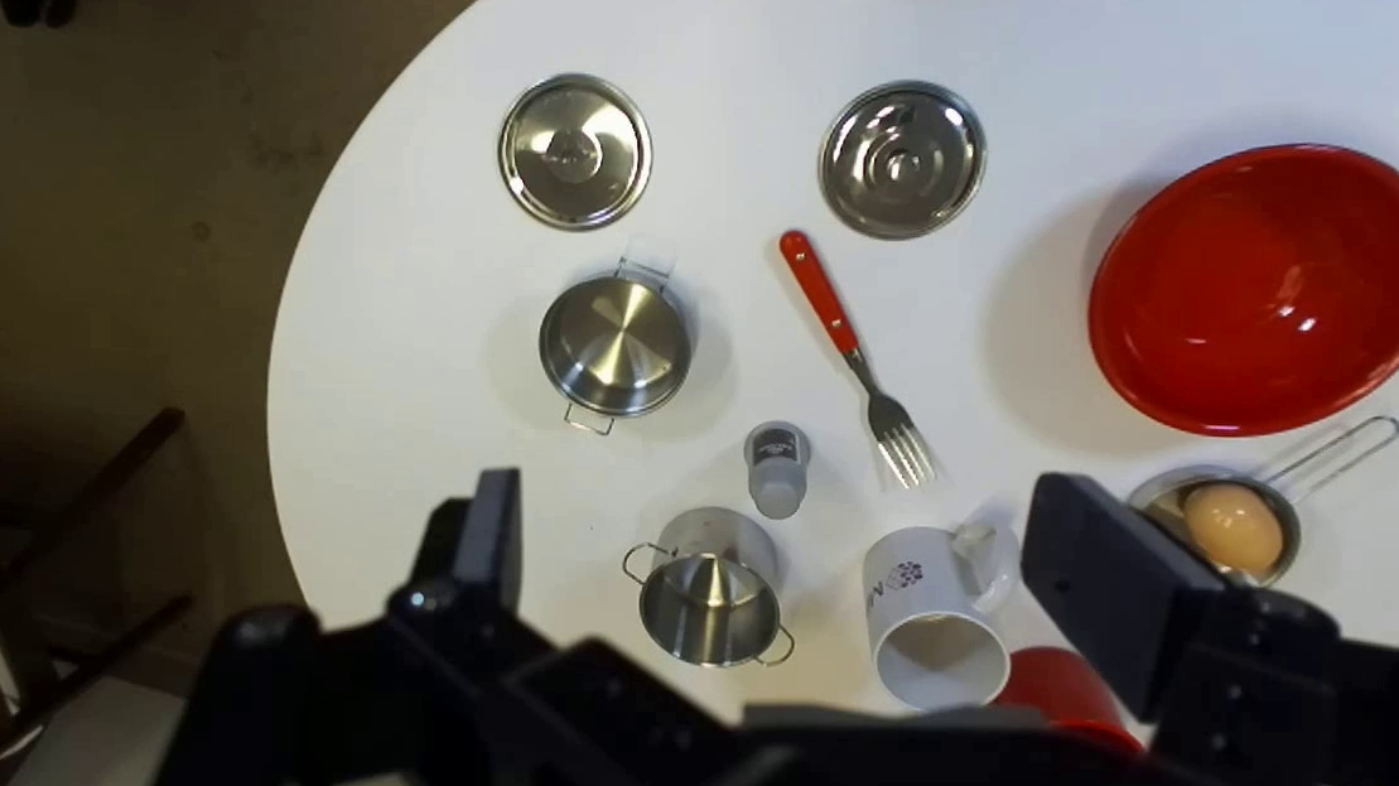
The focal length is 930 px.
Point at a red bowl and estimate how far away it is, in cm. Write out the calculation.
Position in the image: (1214, 310)
Edges: (1245, 152), (1245, 435)
Apparent size = 435 - 152 = 283 px
Real size ≈ 16.3 cm
Distance from the camera = focal length · real size / apparent size = 930 · 16.3 / 283 = 53.6 cm
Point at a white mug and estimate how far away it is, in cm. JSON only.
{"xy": [927, 594], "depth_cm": 56.5}
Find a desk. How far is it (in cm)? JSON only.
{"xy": [392, 323], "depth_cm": 67.6}
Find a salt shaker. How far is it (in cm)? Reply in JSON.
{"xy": [776, 464], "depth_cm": 59.5}
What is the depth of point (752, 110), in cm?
55.5
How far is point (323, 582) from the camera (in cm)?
78.8
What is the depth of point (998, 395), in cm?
58.8
